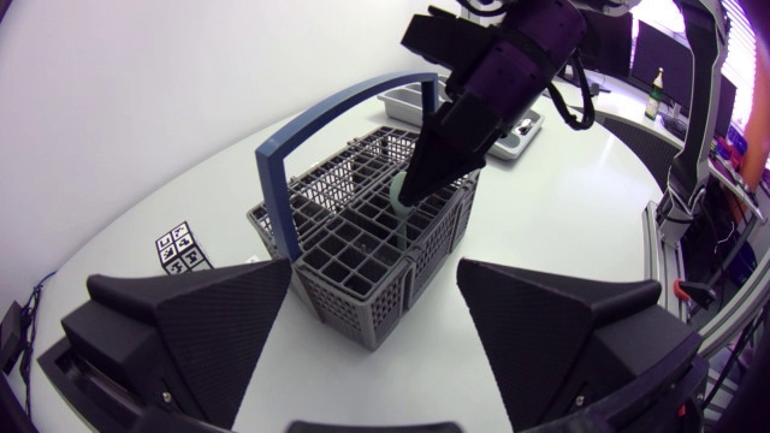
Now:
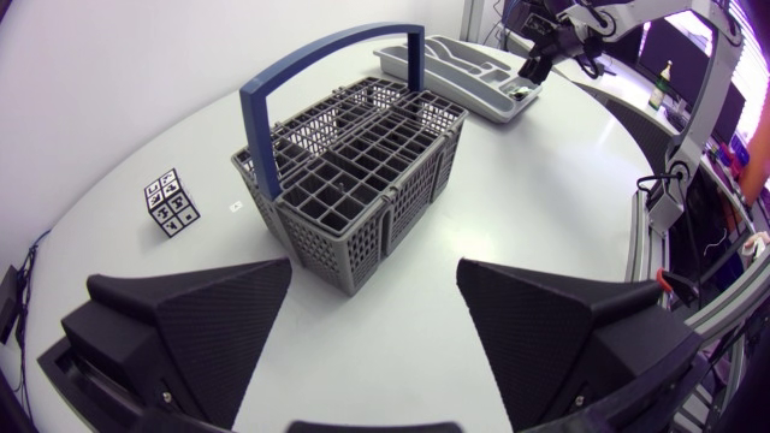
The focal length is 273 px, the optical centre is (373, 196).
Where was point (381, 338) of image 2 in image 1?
[409, 389]
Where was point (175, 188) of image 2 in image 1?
[188, 242]
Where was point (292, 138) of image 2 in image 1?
[308, 194]
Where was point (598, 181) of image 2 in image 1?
[609, 206]
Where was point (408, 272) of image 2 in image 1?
[431, 322]
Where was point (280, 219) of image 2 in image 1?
[300, 279]
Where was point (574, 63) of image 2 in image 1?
[573, 87]
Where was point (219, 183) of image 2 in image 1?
[232, 236]
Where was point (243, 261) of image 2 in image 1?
hidden
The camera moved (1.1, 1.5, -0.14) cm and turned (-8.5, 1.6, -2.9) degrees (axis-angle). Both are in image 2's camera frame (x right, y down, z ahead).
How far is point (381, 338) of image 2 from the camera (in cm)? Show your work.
In image 1: (409, 389)
Lens distortion: too large to triangulate
Estimated depth ≈ 23.9 cm
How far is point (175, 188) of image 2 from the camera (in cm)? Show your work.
In image 1: (188, 242)
Lens distortion: too large to triangulate
Estimated depth ≈ 28.8 cm
